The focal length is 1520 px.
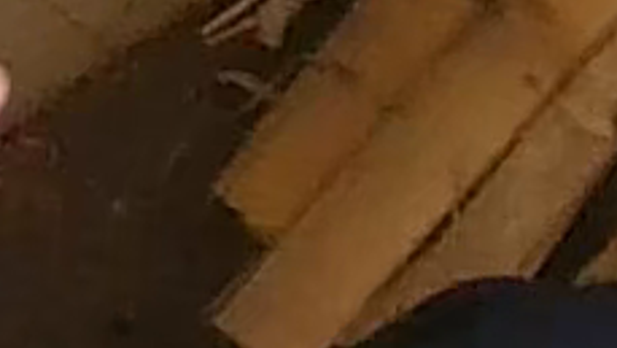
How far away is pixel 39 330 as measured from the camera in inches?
39.65

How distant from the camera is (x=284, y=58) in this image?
0.993 meters

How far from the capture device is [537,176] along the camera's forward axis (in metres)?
0.900

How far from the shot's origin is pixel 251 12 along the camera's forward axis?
0.996 meters

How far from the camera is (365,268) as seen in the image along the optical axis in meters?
0.895

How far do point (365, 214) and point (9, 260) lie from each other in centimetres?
25.6

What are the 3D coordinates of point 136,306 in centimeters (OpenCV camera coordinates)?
(-11.0, 8.5, 100.0)

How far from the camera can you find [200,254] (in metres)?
0.992

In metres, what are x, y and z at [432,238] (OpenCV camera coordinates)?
(0.073, 0.038, 0.899)

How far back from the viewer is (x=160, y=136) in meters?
1.002

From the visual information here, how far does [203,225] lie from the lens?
99.3 cm

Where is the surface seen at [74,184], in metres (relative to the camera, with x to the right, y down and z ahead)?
(-0.152, 0.007, 1.009)

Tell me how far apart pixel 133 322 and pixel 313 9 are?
23.3 centimetres

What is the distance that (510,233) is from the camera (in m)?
0.901

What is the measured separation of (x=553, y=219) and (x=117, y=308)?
0.293m

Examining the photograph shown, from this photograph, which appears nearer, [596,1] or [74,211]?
[596,1]

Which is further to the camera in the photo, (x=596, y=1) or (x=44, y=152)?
(x=44, y=152)

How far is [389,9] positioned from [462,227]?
13.6 cm

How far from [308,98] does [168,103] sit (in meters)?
0.135

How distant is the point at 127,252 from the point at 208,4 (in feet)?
0.556
